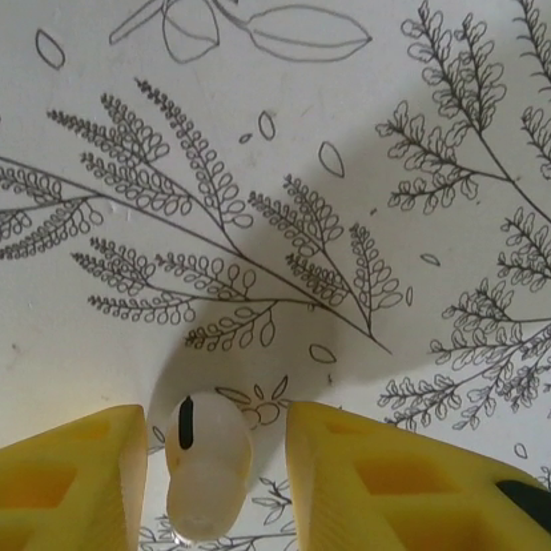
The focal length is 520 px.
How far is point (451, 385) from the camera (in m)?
0.11
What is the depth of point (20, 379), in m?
0.09
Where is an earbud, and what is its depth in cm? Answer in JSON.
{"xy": [208, 471], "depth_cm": 8.6}
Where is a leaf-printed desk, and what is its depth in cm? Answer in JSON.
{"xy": [181, 112], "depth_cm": 8.0}
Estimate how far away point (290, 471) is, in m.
0.09
